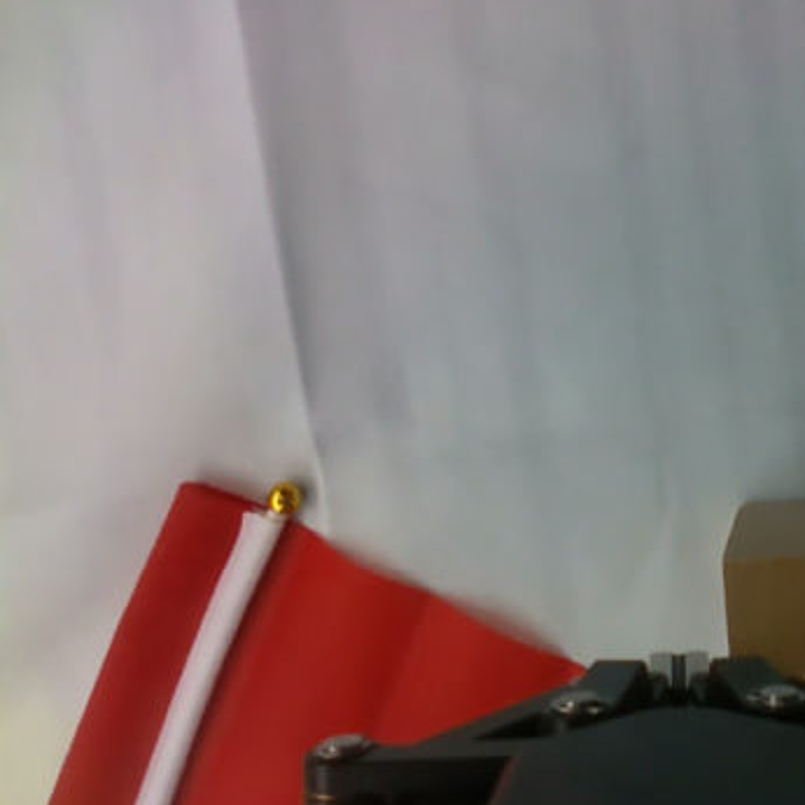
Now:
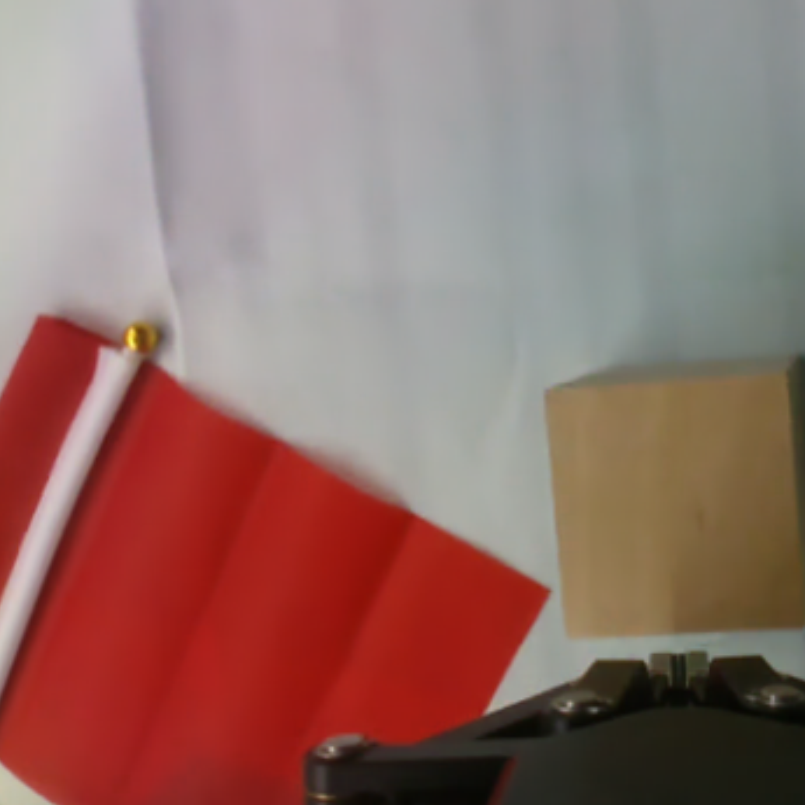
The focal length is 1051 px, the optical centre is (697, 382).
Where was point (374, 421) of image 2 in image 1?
[524, 568]
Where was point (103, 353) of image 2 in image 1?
[247, 516]
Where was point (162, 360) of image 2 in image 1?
[306, 519]
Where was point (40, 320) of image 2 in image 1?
[183, 487]
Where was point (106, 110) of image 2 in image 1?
[237, 273]
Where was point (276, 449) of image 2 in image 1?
[427, 600]
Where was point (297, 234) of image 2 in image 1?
[439, 388]
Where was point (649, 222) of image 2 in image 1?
[796, 362]
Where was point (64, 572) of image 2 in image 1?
[218, 730]
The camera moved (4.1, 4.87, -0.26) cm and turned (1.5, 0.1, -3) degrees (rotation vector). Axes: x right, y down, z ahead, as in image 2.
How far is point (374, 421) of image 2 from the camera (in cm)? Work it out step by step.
In image 1: (524, 568)
Lens distortion: small
Without the rotation = (524, 568) rotated by (-1.5, -0.1, 3) degrees = (511, 587)
Disparity in y = 587 − 421 = 166 px
Pixels from centre = 587 − 382 = 205 px
Depth = (focal length × move down − pixels from centre × move ahead) ÷ disparity = (1051 × 4.87 − 205 × (-0.26)) ÷ 166 = (5118.37 − (-53.3)) ÷ 166 = 5171.67 ÷ 166 = 31.2 cm
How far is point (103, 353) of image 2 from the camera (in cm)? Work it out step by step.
In image 1: (247, 516)
Lens distortion: small
Without the rotation = (247, 516) rotated by (-1.5, -0.1, 3) degrees = (236, 520)
Disparity in y = 520 − 353 = 167 px
Pixels from centre = 520 − 382 = 138 px
Depth = (focal length × move down − pixels from centre × move ahead) ÷ disparity = (1051 × 4.87 − 138 × (-0.26)) ÷ 167 = (5118.37 − (-35.88)) ÷ 167 = 5154.25 ÷ 167 = 30.9 cm
